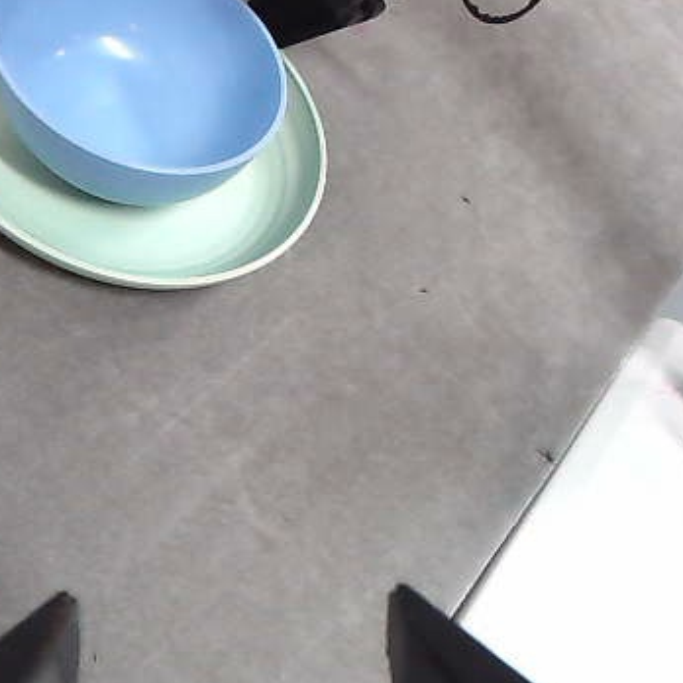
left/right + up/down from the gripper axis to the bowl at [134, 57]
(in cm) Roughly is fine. Move 5 cm left and 8 cm up.
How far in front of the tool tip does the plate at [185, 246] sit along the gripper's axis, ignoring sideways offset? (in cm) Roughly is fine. Still 32 cm.
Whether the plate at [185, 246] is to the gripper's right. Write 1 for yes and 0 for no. 0
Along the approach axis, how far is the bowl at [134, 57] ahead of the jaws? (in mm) The bowl at [134, 57]: 383 mm.
